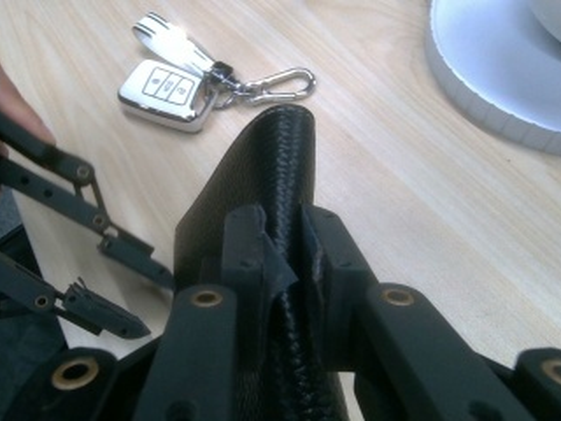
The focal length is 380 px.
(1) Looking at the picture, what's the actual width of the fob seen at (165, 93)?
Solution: 1.5 inches
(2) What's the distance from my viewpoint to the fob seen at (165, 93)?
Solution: 9.4 inches
